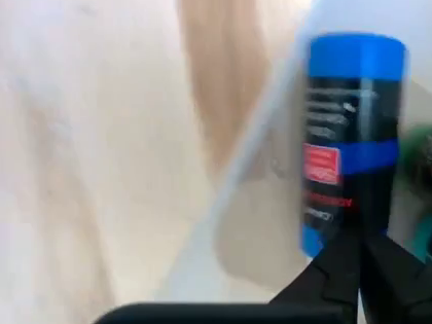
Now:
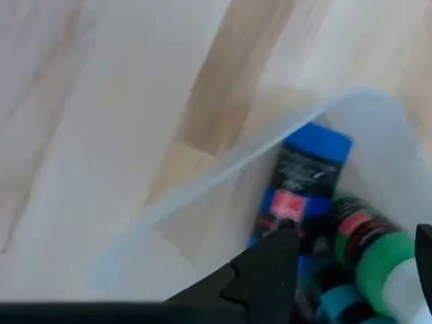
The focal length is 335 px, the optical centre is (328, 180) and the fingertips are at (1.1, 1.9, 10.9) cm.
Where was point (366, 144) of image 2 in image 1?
[425, 45]
